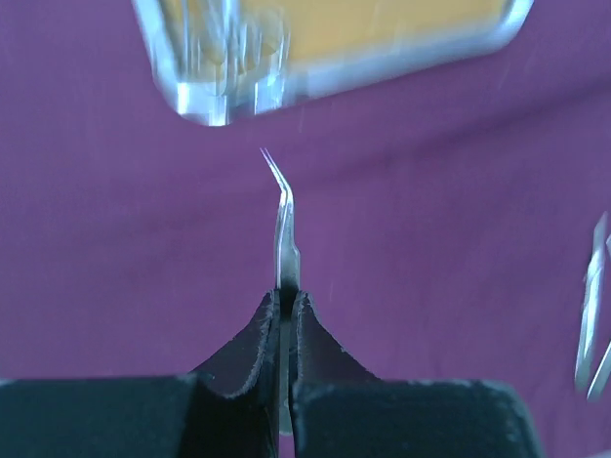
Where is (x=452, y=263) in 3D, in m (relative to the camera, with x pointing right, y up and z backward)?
(0.111, -0.026, -0.284)

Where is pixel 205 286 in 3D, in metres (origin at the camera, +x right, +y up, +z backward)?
(-0.072, -0.042, -0.275)

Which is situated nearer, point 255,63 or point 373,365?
point 255,63

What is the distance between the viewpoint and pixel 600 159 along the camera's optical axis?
28.4cm

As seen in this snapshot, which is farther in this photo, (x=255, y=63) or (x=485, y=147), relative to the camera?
(x=485, y=147)

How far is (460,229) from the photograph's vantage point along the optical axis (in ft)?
0.925

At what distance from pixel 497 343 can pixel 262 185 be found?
219 mm

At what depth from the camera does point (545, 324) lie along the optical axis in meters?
0.294

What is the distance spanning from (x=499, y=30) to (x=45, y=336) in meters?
0.388

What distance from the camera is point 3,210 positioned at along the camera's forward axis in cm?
26.1

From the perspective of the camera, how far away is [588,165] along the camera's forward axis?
283mm

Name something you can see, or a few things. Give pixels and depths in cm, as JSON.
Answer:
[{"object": "purple cloth", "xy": [433, 241], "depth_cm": 28.2}, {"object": "orange-brown liner", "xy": [385, 25], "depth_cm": 26.2}, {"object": "steel tray", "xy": [194, 99], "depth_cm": 25.4}]

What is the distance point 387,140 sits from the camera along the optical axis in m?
0.272

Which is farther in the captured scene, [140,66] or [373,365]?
[373,365]

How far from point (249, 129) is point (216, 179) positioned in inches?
1.64

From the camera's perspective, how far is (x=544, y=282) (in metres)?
0.291

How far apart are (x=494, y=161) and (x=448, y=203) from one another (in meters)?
0.046

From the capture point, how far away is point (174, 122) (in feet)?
0.860
